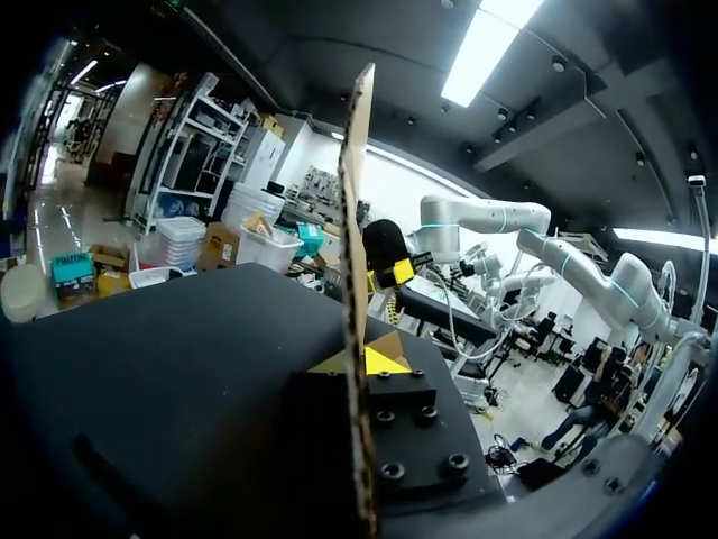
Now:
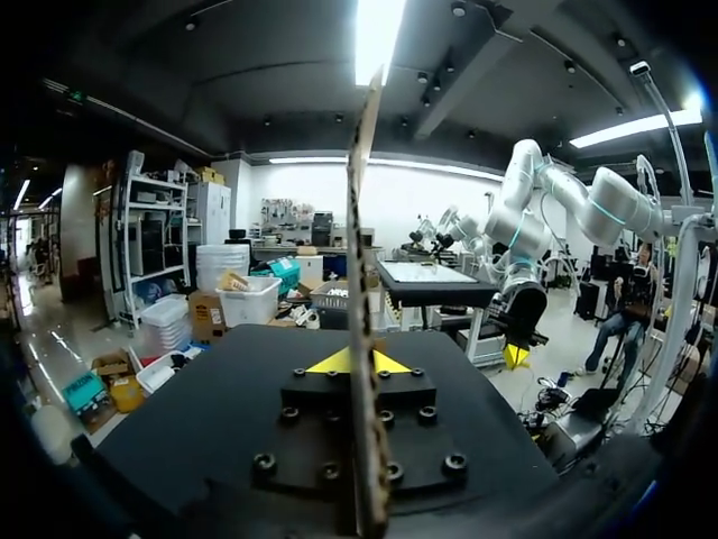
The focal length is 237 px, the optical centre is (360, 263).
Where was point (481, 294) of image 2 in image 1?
[480, 333]
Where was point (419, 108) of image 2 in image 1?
[488, 141]
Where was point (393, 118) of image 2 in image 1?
[461, 141]
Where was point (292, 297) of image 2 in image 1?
[306, 262]
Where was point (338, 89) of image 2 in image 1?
[422, 93]
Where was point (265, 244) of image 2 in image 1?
[297, 207]
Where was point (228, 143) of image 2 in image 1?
[299, 101]
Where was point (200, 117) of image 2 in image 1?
[283, 67]
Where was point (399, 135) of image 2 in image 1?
[461, 159]
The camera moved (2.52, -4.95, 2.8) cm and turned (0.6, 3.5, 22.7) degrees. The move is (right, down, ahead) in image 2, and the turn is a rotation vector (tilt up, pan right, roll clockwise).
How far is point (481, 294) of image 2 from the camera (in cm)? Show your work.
In image 1: (480, 333)
Lens distortion: too large to triangulate
Depth by eye ≈ 130.2 cm
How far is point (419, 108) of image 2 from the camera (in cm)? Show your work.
In image 1: (488, 141)
Lens distortion: too large to triangulate
Depth by eye ≈ 343.9 cm
